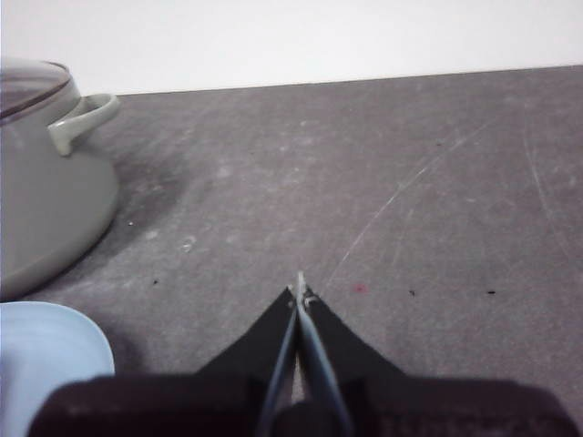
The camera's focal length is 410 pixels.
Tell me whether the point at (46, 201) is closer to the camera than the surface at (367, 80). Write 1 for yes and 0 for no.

1

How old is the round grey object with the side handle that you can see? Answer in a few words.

I can't tell its age.

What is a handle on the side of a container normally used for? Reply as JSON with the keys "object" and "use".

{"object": "handle", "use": "gripping and lifting the container"}

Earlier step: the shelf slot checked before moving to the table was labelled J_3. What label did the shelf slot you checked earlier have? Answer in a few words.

It was labelled J_3.

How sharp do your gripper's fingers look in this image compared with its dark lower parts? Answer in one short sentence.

The fingertips look fairly clear, while the dark lower parts are blurry.

